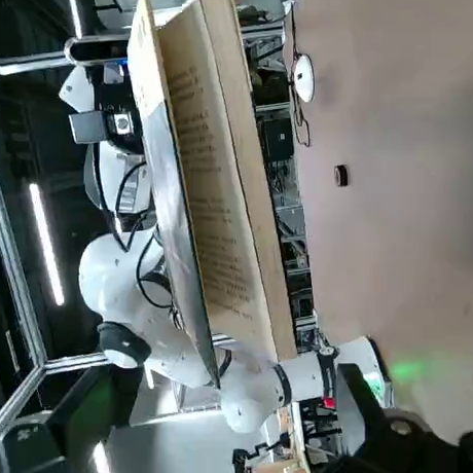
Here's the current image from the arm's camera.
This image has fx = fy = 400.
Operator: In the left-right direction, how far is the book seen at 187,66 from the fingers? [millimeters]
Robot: Left 26 mm.
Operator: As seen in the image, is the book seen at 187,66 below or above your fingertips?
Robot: Above.
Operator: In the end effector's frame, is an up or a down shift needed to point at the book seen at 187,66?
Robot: Up.
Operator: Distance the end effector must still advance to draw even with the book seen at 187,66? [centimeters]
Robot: About 8 cm.
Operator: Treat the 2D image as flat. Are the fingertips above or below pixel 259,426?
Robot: Above.
